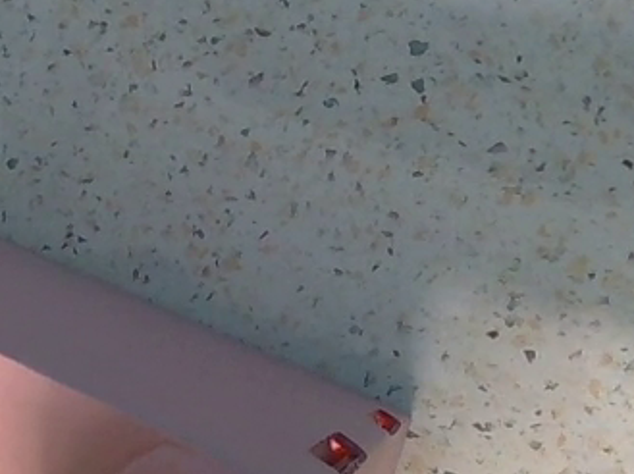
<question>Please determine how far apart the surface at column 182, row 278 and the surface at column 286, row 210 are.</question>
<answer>3.1 cm</answer>
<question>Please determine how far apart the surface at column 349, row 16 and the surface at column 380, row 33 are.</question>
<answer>0.9 cm</answer>
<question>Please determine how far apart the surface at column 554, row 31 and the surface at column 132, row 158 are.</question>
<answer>10.2 cm</answer>
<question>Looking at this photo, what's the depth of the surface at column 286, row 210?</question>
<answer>18.1 cm</answer>
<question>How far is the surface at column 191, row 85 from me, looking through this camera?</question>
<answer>19.1 cm</answer>
